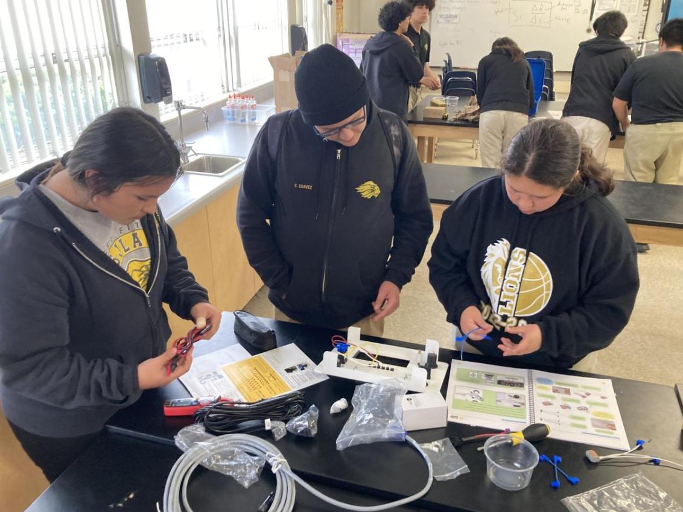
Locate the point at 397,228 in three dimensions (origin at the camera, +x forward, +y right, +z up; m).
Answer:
(1.63, 0.17, 0.09)

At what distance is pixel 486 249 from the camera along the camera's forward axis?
139 centimetres

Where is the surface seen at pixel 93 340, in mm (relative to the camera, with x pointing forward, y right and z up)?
(1079, -510, -174)

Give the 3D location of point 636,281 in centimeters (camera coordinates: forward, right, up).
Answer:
(123, 69, -6)

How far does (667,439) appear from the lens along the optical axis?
1.06 meters

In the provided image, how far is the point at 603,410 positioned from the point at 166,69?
2.48m

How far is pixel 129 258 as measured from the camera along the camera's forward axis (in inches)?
44.5

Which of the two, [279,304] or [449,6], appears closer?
[279,304]

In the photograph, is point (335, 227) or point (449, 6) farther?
point (449, 6)

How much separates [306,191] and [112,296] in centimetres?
60

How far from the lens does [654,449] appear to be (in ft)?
3.40

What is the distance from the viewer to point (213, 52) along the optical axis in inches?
150

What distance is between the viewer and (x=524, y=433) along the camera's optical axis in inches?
40.4

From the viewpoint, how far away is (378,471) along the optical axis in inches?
38.3

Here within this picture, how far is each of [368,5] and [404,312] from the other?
19.1 ft

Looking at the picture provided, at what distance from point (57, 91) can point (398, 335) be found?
199 centimetres

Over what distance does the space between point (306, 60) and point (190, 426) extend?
912 millimetres

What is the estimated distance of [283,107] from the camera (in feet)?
11.9

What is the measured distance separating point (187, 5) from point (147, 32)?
817 mm

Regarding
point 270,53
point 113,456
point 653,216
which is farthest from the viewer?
point 270,53

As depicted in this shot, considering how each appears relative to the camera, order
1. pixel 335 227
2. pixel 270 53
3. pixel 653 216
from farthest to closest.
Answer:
pixel 270 53 → pixel 653 216 → pixel 335 227

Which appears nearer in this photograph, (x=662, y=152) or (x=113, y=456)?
(x=113, y=456)

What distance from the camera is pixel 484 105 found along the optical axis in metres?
4.00
